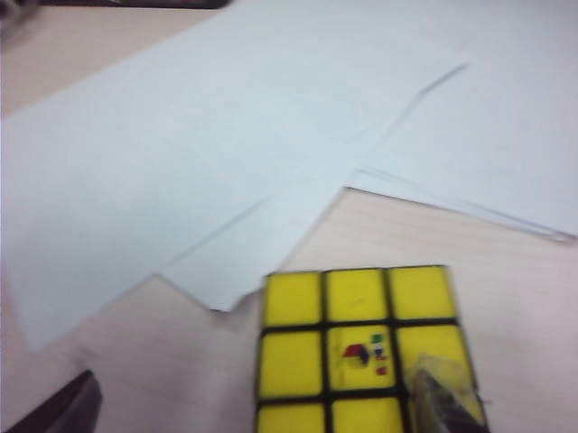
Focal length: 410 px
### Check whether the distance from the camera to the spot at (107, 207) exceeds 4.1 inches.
yes

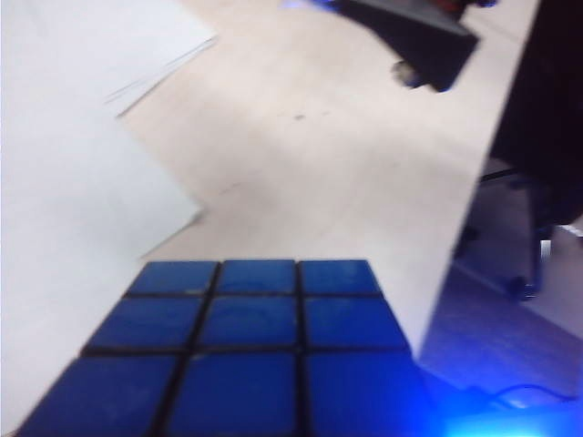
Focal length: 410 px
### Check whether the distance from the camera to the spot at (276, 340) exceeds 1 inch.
yes

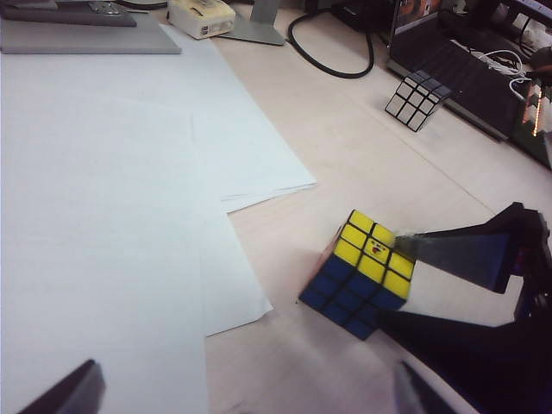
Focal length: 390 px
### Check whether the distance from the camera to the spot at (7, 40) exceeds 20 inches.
no

